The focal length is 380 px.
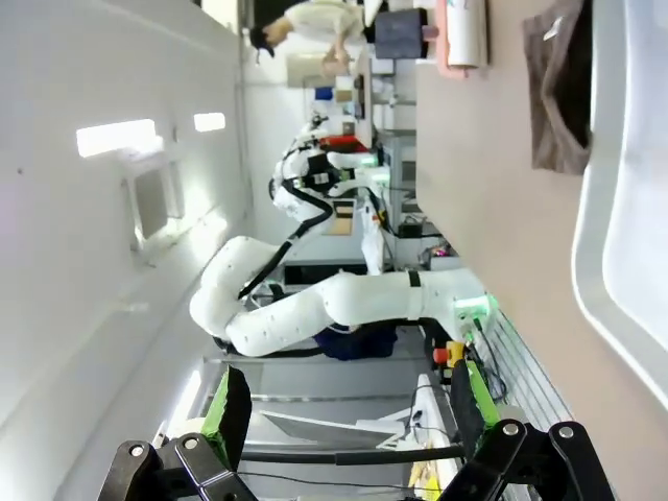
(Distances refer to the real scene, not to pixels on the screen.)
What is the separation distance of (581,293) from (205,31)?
476.2cm

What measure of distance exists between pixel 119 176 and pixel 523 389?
105.90 inches

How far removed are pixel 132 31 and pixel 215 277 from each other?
2649mm

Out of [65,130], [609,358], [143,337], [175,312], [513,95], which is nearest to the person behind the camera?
[609,358]

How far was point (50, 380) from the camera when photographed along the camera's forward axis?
5.126 feet

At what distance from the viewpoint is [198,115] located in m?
3.801

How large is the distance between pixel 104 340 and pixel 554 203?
2553mm

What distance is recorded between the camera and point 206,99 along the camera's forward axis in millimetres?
3978

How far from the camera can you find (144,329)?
2663 mm

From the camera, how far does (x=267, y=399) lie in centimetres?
367.0

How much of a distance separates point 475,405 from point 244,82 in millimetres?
5945

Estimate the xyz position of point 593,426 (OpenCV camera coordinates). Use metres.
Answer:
(0.230, 0.150, 0.259)

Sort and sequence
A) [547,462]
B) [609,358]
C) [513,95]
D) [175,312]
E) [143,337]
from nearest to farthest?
[547,462] < [609,358] < [513,95] < [143,337] < [175,312]

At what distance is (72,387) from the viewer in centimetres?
174.0

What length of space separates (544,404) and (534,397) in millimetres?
34

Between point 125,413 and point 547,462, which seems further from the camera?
point 125,413

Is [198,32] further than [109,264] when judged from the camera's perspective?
Yes

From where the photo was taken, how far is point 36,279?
153.2cm

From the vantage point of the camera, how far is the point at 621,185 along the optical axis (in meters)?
0.228

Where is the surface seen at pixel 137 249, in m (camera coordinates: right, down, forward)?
(-1.486, -0.056, 2.621)

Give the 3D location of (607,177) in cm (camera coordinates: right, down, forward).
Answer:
(20.9, -6.1, 23.4)

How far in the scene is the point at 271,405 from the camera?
3618 mm

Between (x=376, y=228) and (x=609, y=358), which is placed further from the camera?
(x=376, y=228)
